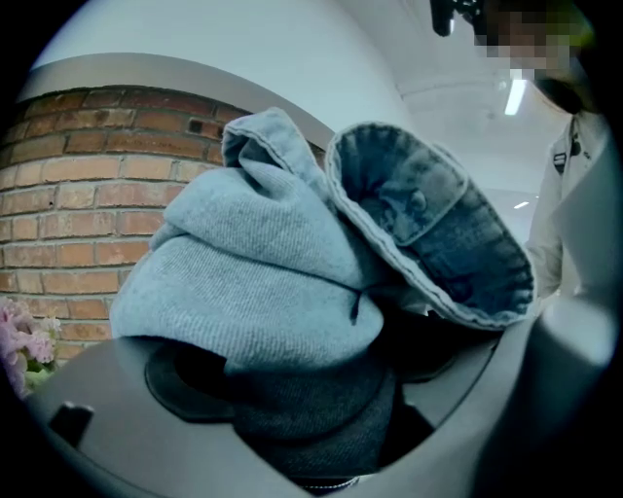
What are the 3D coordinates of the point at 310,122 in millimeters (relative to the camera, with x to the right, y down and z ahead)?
(3, -319, 313)

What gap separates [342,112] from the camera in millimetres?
363

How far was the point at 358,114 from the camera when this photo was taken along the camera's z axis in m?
0.429

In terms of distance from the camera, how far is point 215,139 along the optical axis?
0.886 feet

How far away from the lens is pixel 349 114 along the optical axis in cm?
39.2

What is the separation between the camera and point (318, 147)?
46.4 centimetres

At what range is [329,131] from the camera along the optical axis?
350 mm

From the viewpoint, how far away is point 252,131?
0.315 ft

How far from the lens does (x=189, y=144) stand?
0.763ft

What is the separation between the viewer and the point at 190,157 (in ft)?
0.793

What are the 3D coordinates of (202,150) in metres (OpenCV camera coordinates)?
(-0.242, -0.218, 0.257)
